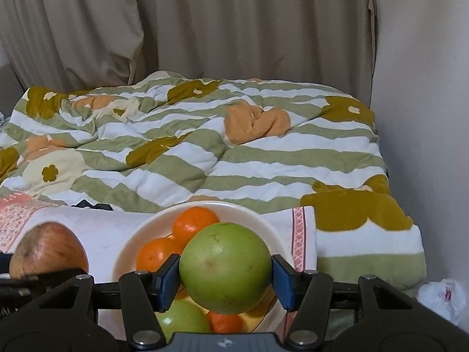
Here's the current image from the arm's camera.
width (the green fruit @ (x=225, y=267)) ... 0.044 m
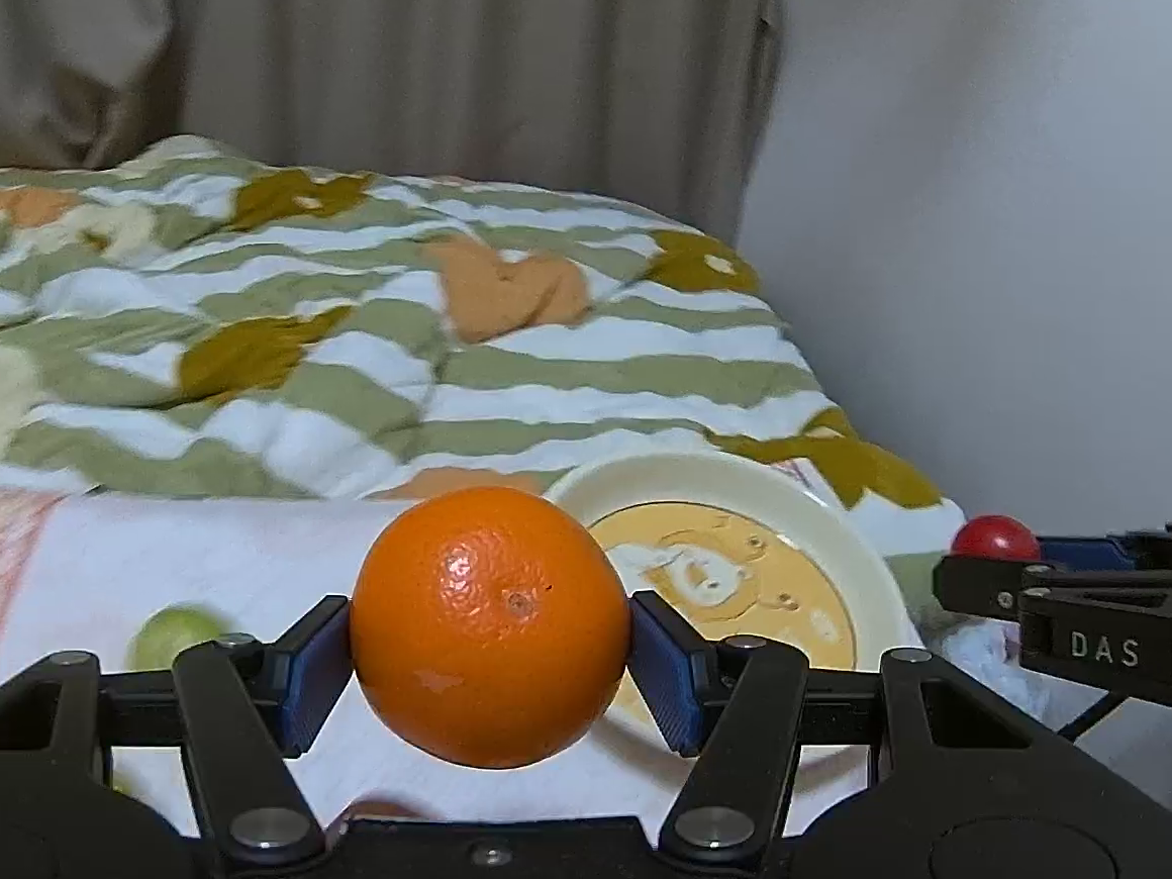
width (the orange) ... 0.052 m
